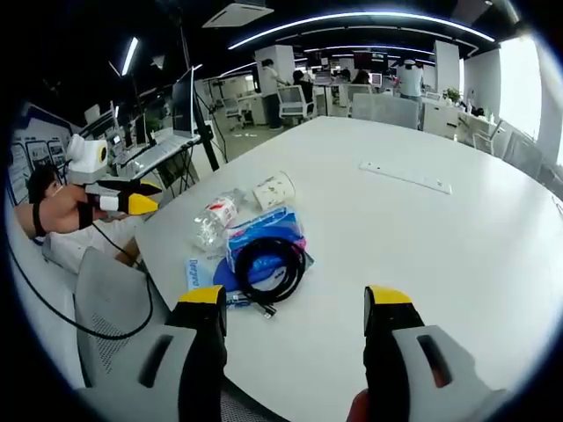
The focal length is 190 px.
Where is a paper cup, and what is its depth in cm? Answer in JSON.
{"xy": [276, 189], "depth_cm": 39.2}
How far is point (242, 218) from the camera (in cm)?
41.0
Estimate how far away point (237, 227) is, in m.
0.349
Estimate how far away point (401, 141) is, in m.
0.662
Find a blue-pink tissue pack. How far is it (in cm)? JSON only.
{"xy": [278, 223], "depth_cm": 31.9}
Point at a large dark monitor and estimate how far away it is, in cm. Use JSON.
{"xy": [182, 90], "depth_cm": 50.0}
